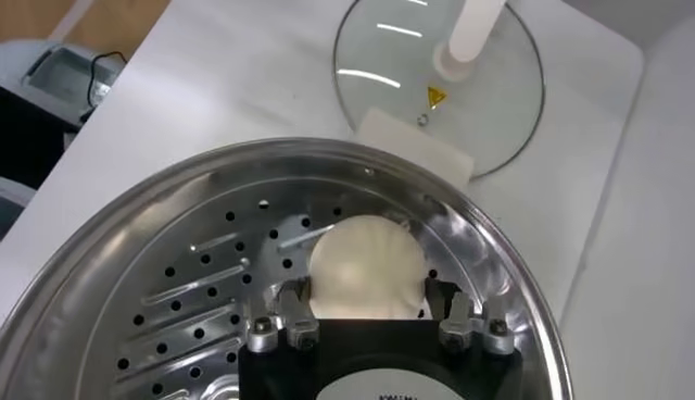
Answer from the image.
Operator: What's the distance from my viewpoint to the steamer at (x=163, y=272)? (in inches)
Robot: The depth is 9.4in.
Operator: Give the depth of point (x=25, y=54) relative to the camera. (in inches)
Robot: Estimated at 34.8in.
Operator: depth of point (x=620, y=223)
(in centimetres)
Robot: Looks like 42.6cm.
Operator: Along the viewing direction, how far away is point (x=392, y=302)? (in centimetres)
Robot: Roughly 21.6cm.
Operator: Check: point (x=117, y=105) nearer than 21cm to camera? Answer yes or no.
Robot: No
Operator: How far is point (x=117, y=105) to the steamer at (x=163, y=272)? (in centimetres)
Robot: Around 25.9cm, point to point.
